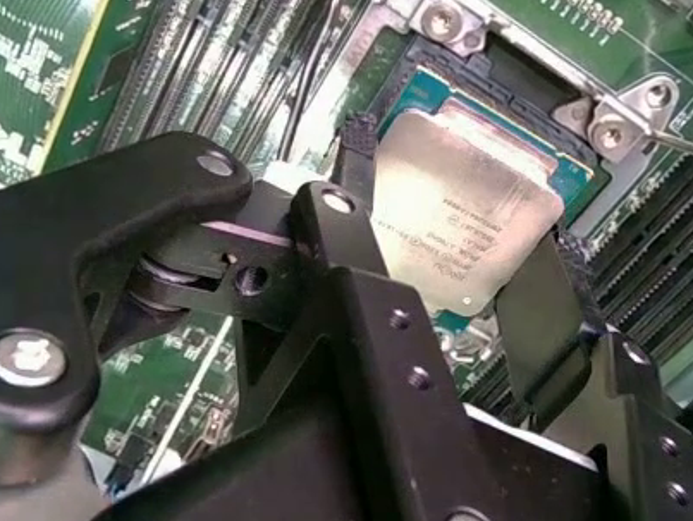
- How far back from the point at [186, 282] is the point at [504, 186] along the optical axis, in mm?
- 38 mm.
- please estimate depth for the point at [67, 349]
[mm]
- 66 mm.
- At what distance from the camera does the point at [399, 360] appear, in mm?
- 78 mm.
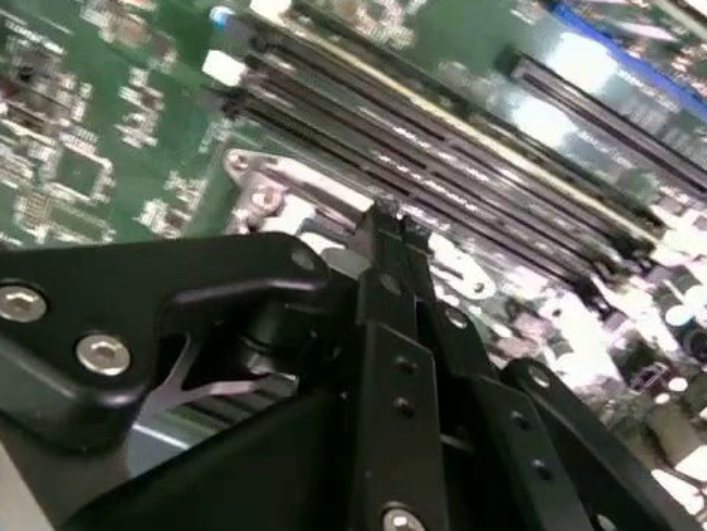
- How far back from the point at [340, 324] is the point at [400, 227] along the optical axis, in mm?
- 44 mm.
- please estimate depth for the point at [421, 273]
[mm]
- 138 mm.
- At what distance from the camera does the point at [214, 60] appear, in mm?
- 160 mm.
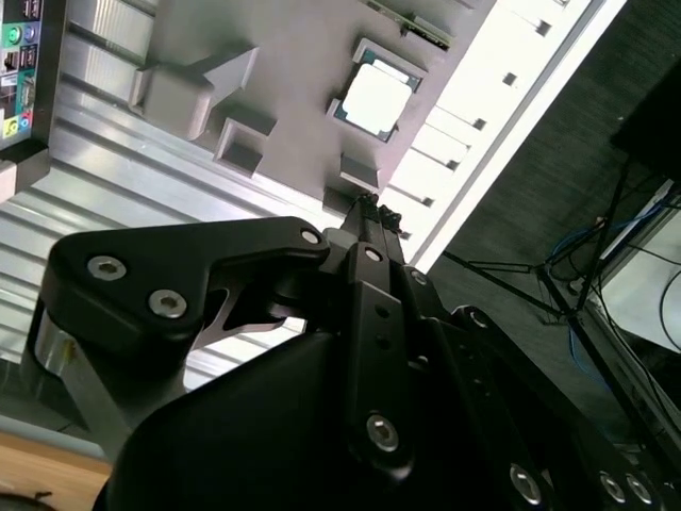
- How far back from the point at [176, 282] is the point at [237, 361] along the optical axis, in mm?
- 422 mm.
- please estimate depth for the point at [114, 245]
[mm]
- 79 mm.
- At what distance from the camera does the point at [563, 212] appear, in mm?
- 1302 mm.
